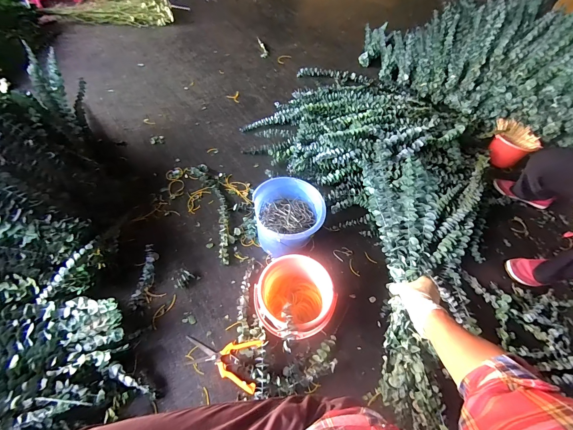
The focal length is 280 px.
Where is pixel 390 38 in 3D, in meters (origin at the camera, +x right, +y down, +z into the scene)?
(0.630, -1.071, 1.703)

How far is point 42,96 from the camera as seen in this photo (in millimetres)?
968

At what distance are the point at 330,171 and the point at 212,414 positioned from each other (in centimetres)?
80.1

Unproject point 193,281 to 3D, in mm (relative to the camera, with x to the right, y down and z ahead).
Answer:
(-287, 207, 868)

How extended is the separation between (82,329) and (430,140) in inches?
48.91

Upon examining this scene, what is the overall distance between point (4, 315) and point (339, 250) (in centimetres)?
91.9

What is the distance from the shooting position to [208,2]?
6.506ft

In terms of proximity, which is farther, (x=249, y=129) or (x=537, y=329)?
(x=249, y=129)

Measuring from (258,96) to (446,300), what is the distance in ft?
3.914

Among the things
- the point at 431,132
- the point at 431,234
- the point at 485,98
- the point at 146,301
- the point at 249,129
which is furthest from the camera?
the point at 485,98

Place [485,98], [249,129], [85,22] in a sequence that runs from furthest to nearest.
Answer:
[85,22] → [485,98] → [249,129]

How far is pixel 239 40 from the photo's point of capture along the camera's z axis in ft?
5.671

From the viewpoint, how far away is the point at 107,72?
147.5 centimetres

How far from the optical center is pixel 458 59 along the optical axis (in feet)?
4.685

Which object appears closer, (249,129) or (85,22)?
(249,129)

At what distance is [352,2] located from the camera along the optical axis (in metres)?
2.237

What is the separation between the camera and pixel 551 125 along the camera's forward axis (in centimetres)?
128.4

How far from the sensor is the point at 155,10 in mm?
1761

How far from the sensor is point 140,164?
1.121 meters

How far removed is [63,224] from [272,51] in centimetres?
150.1

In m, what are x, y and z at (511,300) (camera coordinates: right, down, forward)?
(0.718, 0.273, 0.898)

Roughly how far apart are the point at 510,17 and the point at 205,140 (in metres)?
1.531

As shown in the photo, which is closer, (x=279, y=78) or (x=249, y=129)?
(x=249, y=129)
